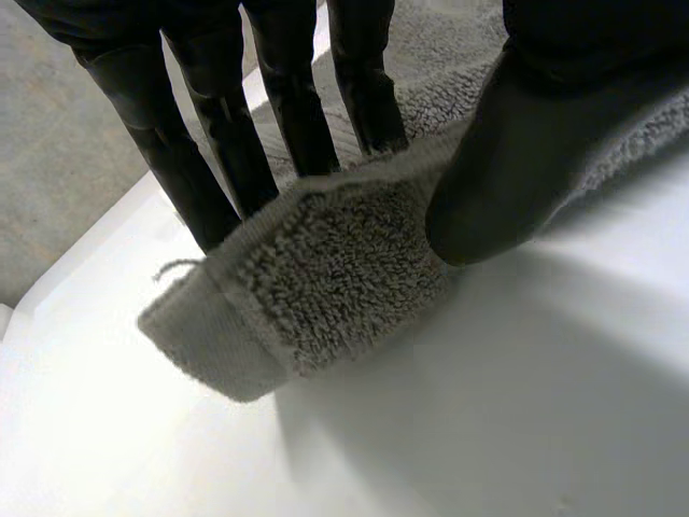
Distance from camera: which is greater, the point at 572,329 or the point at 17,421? the point at 17,421
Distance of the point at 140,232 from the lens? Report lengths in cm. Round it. 41cm
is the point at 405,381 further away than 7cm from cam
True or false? true
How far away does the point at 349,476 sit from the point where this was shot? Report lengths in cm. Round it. 12cm
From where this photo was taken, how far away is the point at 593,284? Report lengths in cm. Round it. 11cm
